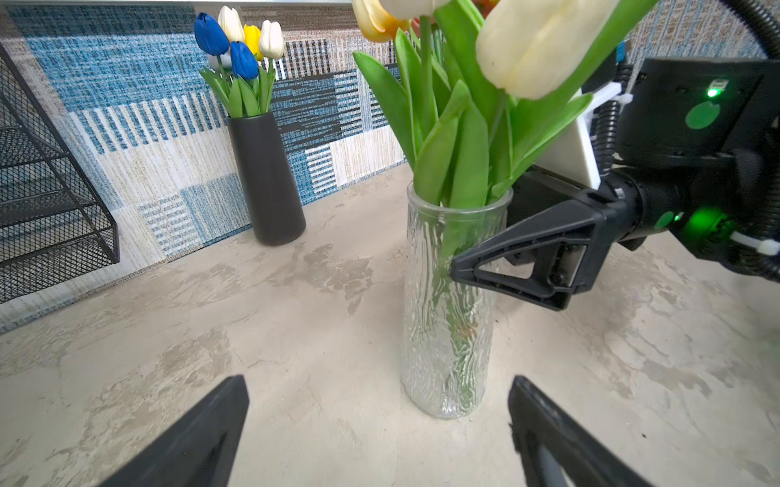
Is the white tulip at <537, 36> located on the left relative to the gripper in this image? No.
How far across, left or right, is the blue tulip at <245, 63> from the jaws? Close to 16.9 cm left.
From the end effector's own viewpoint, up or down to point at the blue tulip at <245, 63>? Up, as the camera sees it.
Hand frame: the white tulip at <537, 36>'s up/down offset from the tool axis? 10.2 cm up in the wrist view.
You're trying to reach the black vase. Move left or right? Left, no doubt.
